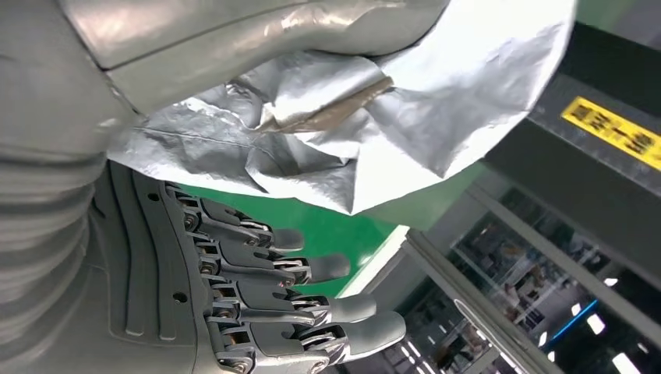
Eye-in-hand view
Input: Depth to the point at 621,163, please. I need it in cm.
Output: 26.2 centimeters
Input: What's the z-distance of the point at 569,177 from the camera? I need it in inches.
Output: 11.0 inches
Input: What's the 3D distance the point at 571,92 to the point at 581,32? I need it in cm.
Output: 5.6 centimeters
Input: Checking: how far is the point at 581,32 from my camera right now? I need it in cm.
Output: 29.4 centimeters
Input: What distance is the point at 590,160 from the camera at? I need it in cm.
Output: 27.4 centimeters
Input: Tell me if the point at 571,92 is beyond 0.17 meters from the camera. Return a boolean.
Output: true
